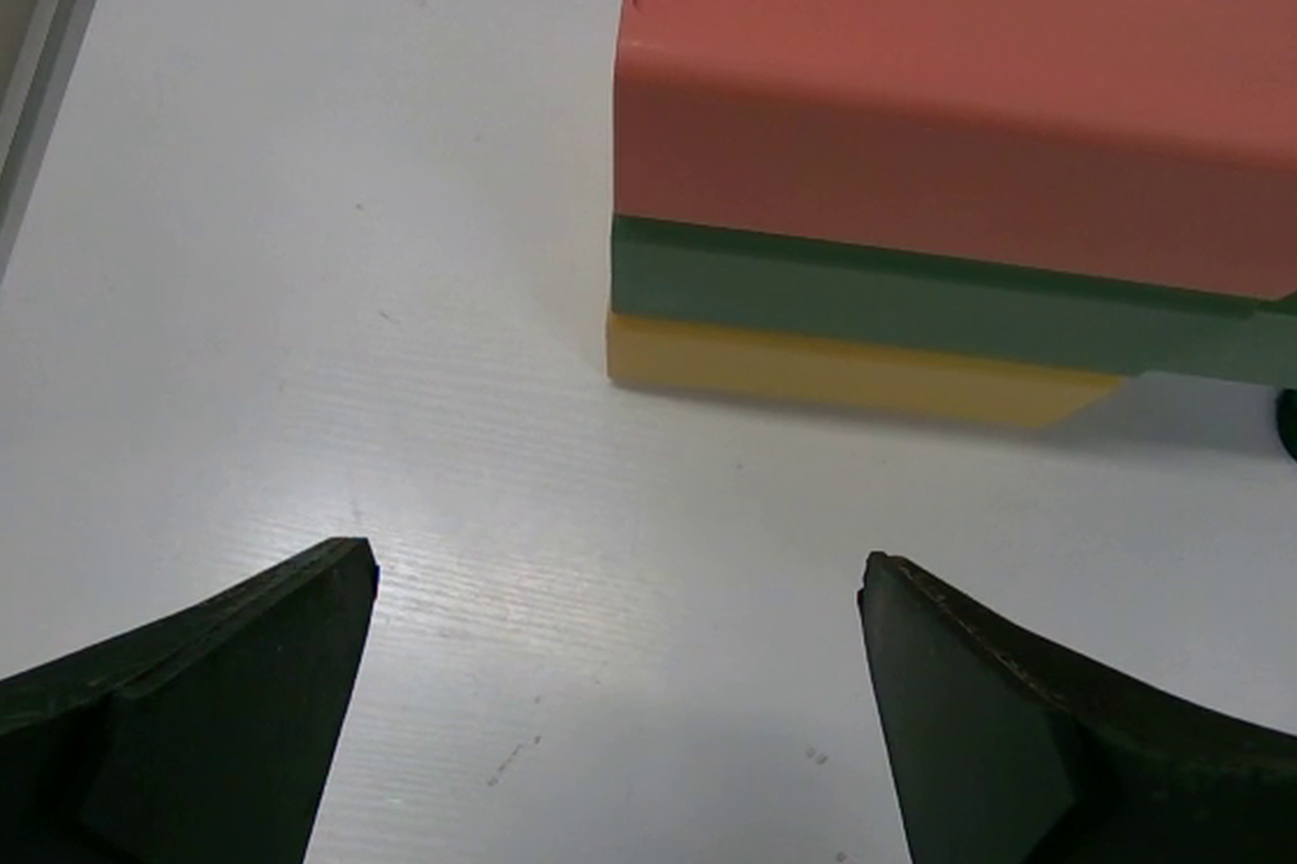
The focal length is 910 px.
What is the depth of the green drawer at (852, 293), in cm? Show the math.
Physical size ≈ 19.7 cm
Edge pixels: (613, 264), (1222, 338)
Apparent size = √((1222 - 613)² + (338 - 264)²) = 613 px
Distance = focal length · physical size / apparent size = 910 · 19.7 / 613 = 29.2 cm
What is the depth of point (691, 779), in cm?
37.2
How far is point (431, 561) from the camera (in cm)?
38.6
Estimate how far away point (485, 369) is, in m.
0.406
